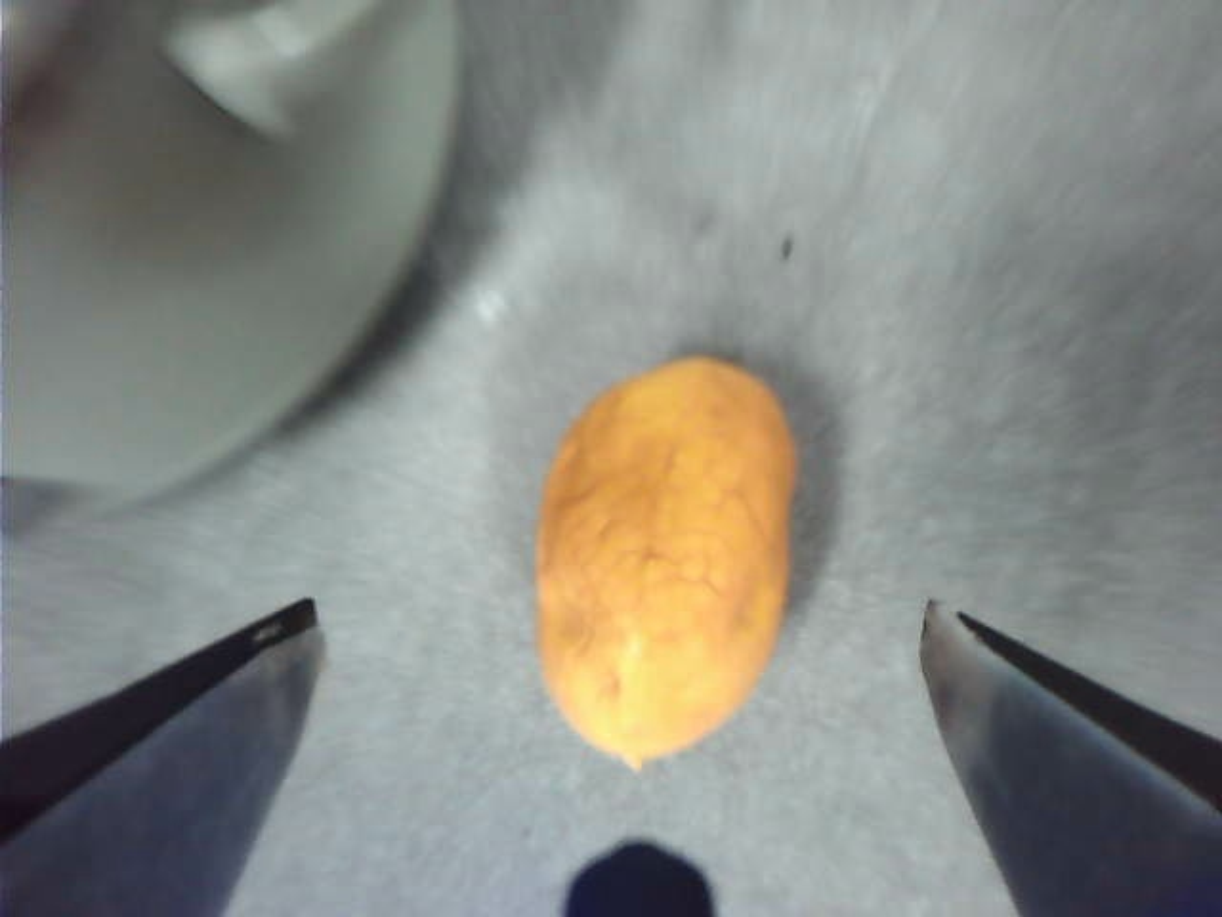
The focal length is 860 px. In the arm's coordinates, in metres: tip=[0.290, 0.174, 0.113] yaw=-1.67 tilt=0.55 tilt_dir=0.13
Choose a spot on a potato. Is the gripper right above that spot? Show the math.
Potato: pixel (663, 551)
Going straight down, the gripper lands at: (653, 617)
Offset right in the picture ≈ 0.002 m
Offset up in the picture ≈ 0.014 m
Picture right, in the arm's axes = (cos(yaw), sin(yaw)) = (cos(-1.67), sin(-1.67)) = (-0.099, -0.995)
Picture up, in the arm's axes = (-sin(yaw), cos(yaw)) = (0.995, -0.099)
Move = offset right × picture right + offset up × picture up = 0.002 × (-0.099, -0.995) + 0.014 × (0.995, -0.099) = (0.014, -0.003) m
Goal = tip + move = (0.290, 0.174) + (0.014, -0.003) = (0.304, 0.171) m
Distance to move = √(0.014² + (-0.003)²) = 0.014 m
Lined up (within 0.02 m)? 0.014 < 0.02, so yes
